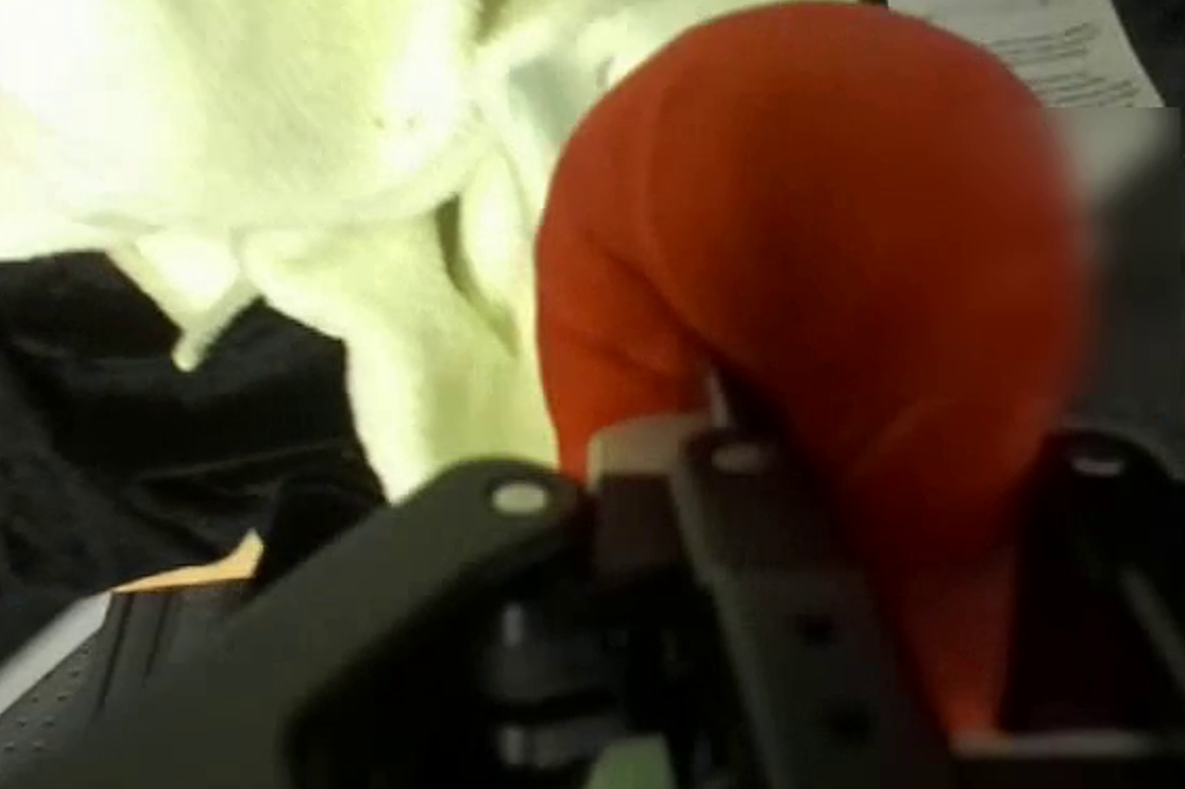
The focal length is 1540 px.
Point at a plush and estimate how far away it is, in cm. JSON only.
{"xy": [809, 198], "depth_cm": 14.2}
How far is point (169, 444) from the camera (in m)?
0.414
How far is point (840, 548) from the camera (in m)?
0.109
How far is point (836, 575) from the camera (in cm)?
10.4
